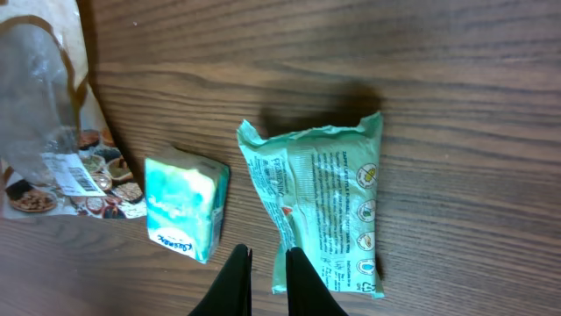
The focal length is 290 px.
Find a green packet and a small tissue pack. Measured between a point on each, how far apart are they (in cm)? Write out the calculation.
Green packet: pixel (312, 166), depth ≈ 14.0 cm
Small tissue pack: pixel (188, 176), depth ≈ 18.4 cm
Gap in the image plane ≈ 7.6 cm
Depth gap = 18.4 - 14.0 = 4.4 cm
Total distance = √(gap in the image plane² + depth gap²) = √(7.6² + 4.4²) = 8.8 cm
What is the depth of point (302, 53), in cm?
15.5
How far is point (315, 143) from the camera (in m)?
0.140
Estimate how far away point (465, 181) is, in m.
0.150
